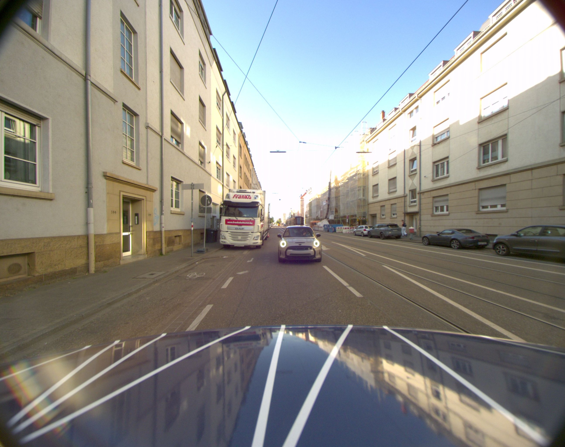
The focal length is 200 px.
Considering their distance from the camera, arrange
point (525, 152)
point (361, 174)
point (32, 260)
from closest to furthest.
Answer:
point (32, 260) → point (525, 152) → point (361, 174)

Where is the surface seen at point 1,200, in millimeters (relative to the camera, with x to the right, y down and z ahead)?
(-5374, -485, 3776)

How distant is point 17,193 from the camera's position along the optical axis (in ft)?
13.8

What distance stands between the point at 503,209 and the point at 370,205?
17.6m

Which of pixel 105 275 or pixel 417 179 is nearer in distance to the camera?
pixel 105 275

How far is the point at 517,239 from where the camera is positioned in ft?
29.5

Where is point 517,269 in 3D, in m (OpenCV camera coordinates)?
(8.28, 1.55, 7.03)

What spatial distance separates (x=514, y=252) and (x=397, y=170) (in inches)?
673

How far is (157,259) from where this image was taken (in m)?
8.74

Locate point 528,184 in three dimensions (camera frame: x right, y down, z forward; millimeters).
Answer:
(14236, -2392, 11550)

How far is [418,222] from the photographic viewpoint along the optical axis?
20432 mm

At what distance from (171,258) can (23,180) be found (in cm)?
499

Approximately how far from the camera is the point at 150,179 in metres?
8.41

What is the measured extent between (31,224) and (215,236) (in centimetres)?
1136

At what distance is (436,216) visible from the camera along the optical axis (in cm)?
1809

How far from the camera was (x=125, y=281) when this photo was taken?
5.46m

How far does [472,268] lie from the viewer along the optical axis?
724 cm

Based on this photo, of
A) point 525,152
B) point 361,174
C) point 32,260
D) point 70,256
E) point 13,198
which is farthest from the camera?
point 361,174

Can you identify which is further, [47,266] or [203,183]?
[203,183]

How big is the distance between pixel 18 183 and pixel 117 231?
245 centimetres

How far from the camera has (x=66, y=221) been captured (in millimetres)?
5013

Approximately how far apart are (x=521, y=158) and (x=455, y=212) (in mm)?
5244

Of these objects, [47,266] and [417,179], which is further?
[417,179]
